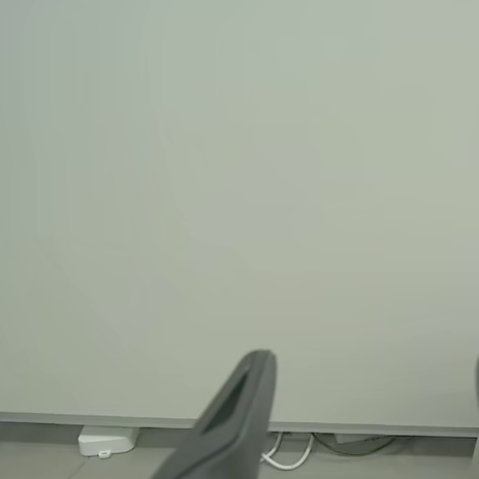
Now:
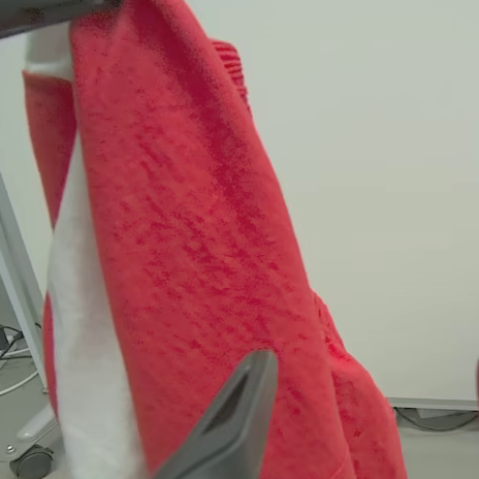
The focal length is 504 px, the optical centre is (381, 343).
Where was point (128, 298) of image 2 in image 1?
moved
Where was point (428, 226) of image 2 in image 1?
[343, 254]
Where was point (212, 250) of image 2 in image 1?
moved
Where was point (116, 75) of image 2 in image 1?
moved
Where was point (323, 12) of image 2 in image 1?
[239, 42]
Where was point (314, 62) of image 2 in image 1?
[230, 89]
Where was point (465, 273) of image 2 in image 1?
[379, 300]
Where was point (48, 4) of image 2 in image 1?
moved
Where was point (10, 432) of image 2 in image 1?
out of view
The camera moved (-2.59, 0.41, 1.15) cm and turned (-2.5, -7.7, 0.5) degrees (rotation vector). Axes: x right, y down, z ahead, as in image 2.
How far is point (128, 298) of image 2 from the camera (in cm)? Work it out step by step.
Same point in image 1: it moved, so can't triangulate
Depth by eye ≈ 13.3 cm
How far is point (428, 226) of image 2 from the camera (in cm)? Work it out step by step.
Same point in image 1: (343, 254)
Lens distortion: small
With the camera's turn undone = (343, 254) rotated by (2.5, 7.7, -0.5) degrees = (410, 231)
Disparity in x = 410 - 428 = -18 px
Pixels from centre = 410 - 381 = 29 px
Depth = (focal length · move right - pixels from centre · move ahead) / disparity = (504 · (-2.59) - 29 · 1.15) / (-18) = (-1305.36 - 33.35) / (-18) = -1338.71 / (-18) = 74.4 cm
